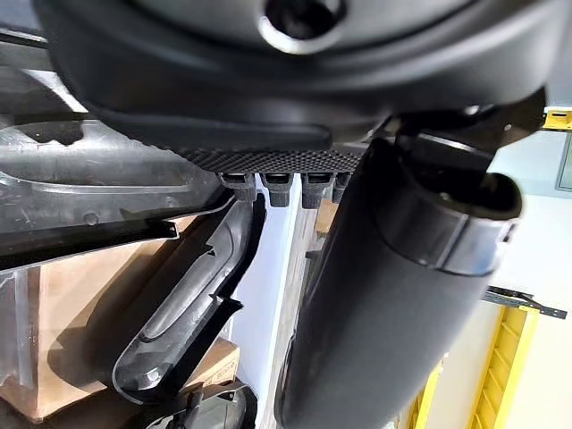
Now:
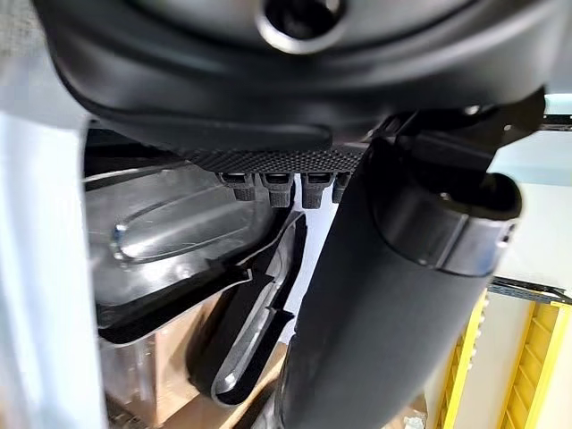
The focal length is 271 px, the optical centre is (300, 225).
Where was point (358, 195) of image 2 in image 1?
on the gripper
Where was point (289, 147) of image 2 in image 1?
on the gripper
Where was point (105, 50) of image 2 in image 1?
on the gripper
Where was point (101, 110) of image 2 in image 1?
on the gripper
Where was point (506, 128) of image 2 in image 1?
on the gripper
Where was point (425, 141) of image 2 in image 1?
on the gripper
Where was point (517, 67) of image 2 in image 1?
on the gripper
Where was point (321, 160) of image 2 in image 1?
on the gripper
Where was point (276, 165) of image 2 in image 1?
on the gripper
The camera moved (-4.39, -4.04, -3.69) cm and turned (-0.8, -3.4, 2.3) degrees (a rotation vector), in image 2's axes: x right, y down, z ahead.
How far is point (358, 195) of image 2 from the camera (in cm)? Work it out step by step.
In image 1: it moves with the camera, so can't triangulate
Depth ≈ 6.2 cm
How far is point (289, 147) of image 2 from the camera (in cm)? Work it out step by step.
In image 1: it moves with the camera, so can't triangulate
Depth ≈ 6.5 cm
